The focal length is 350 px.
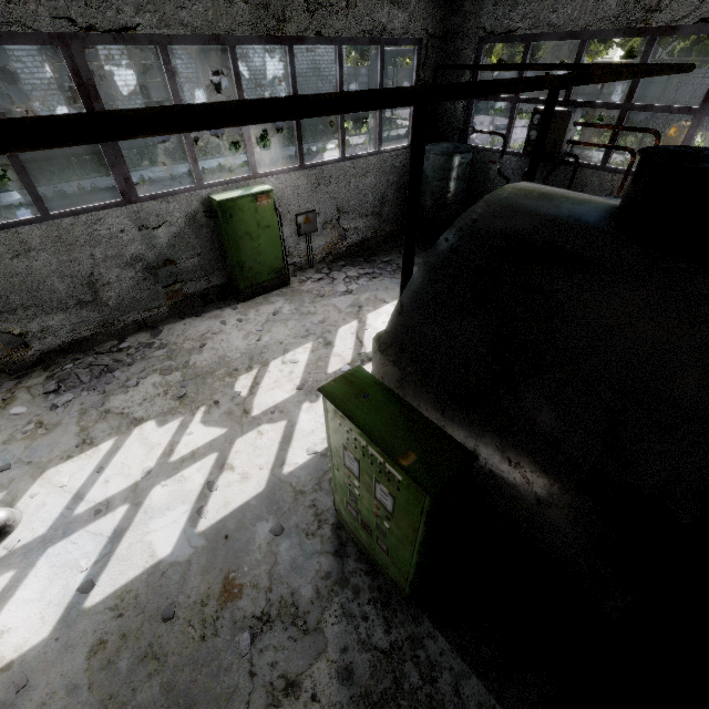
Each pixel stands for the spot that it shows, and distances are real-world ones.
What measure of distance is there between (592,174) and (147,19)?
31.3 ft

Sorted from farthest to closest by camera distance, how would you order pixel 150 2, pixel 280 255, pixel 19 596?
pixel 280 255, pixel 150 2, pixel 19 596

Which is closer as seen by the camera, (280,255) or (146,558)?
(146,558)

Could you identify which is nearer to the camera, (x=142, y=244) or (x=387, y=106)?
(x=387, y=106)

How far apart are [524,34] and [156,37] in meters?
8.05

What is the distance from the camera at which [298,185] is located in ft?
29.5

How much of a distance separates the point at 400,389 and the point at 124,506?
4.35 m

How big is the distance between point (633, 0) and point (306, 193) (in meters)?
7.52

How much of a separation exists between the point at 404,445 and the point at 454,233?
1932 mm

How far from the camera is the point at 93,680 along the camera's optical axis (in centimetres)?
355

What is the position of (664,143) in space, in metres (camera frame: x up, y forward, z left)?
(10.59, 17.80, -15.54)

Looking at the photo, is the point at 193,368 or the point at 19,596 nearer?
the point at 19,596

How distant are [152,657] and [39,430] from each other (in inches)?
172

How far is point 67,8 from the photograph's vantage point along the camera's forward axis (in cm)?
525

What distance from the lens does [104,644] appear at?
377 centimetres

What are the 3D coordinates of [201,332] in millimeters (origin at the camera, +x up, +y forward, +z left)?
(491, 8055, 3486)

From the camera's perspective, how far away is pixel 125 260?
7.34 meters

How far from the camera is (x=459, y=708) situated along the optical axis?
3357mm

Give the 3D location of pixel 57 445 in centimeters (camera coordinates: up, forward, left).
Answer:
(-148, 574, 481)

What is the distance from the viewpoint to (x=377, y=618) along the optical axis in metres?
3.90

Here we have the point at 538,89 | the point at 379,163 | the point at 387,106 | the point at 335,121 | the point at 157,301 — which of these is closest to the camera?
the point at 387,106

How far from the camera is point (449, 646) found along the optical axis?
12.2 ft

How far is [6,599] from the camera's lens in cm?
410
